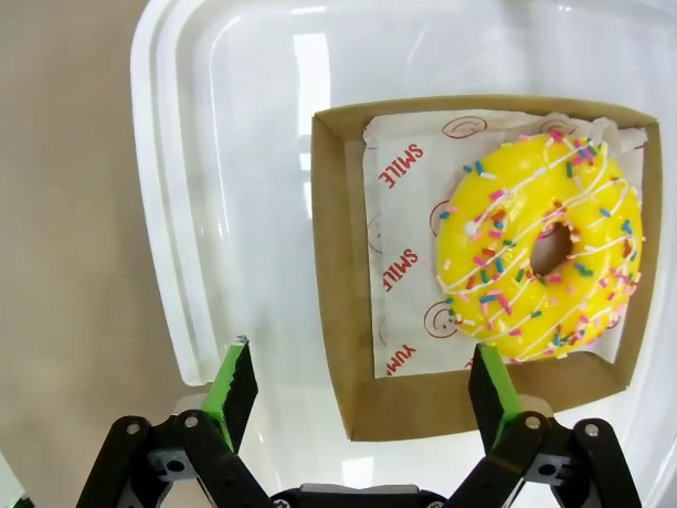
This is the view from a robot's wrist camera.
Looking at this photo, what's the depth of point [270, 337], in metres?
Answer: 0.18 metres.
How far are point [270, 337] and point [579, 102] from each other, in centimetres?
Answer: 16 centimetres.
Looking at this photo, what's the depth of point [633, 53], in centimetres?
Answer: 14 centimetres.
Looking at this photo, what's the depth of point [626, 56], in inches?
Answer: 5 inches.
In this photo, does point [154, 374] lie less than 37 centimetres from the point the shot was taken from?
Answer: Yes.
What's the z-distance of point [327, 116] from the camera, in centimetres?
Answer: 13 centimetres.
